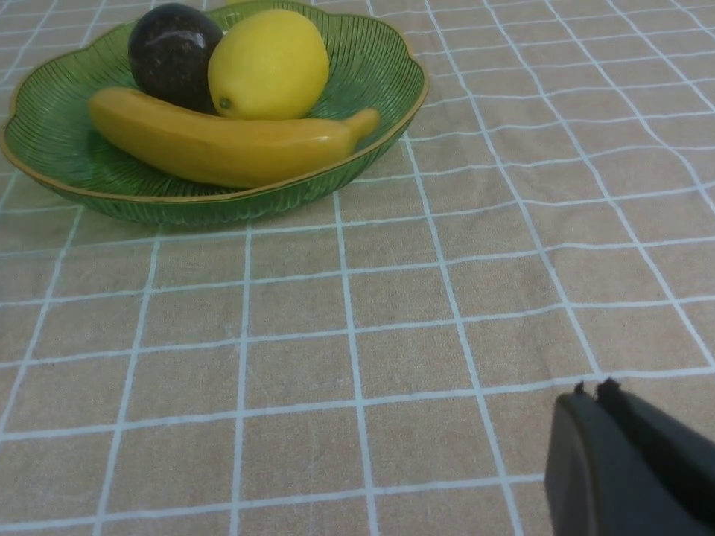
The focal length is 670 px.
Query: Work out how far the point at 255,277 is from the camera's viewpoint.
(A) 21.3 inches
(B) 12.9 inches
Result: B
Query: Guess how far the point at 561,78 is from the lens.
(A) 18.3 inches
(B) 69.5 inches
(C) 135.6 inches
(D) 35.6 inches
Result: A
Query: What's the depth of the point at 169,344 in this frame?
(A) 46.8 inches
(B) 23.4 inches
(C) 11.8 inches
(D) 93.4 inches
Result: C
